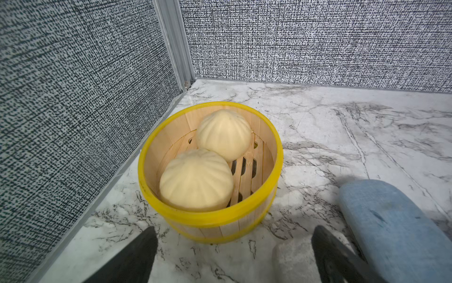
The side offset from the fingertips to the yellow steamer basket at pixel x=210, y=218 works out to 0.016 metres to the left.
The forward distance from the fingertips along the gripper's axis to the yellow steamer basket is 0.025 metres.
